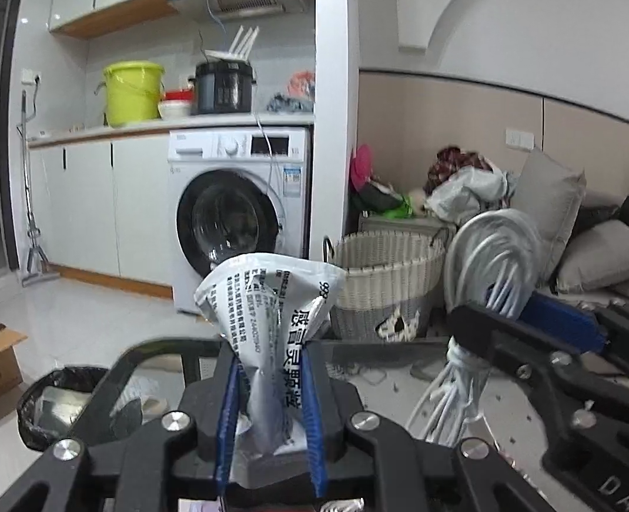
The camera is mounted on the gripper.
how far behind pixel (272,418), depth-wise, is pixel (338,233) in meters? Digits only.
1.31
how far behind pixel (411,341), depth-wise, is pixel (341,301) in meters? Digits only.
0.58
Given 1m, is pixel (457,206) nearer the camera than that? Write 1 for yes and 0 for no.
0
What's the range from the camera to pixel (435,297) in meters? Digits only.
1.50
Check whether the distance from the camera to pixel (33,159) is below 0.9m. Write 1 for yes and 0 for no.
0
how far between pixel (272,418) and pixel (435,297)
Use meters. Digits only.
1.50
What's the as-the-crow-flies distance from pixel (411,341) to pixel (341,301) in meters? Digits only.
0.59
